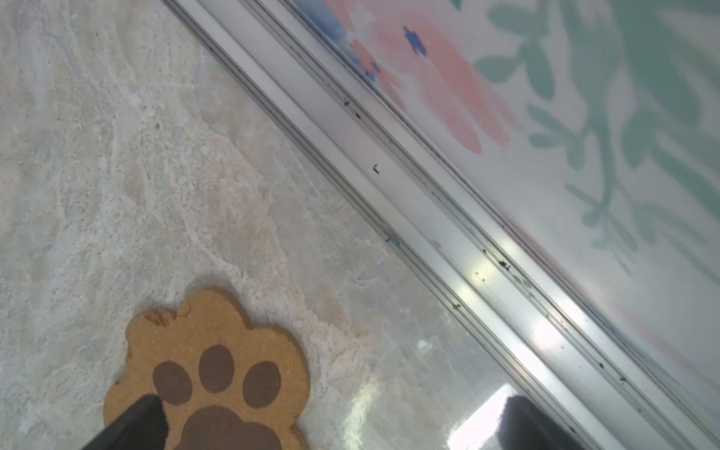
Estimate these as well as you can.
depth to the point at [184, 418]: 19.2 cm
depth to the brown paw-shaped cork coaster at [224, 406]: 19.1 cm
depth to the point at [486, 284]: 20.8 cm
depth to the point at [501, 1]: 8.1 cm
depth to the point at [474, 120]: 14.5 cm
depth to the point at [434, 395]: 19.2 cm
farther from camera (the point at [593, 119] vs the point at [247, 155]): the point at [247, 155]
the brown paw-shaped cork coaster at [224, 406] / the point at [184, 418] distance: 2.4 cm
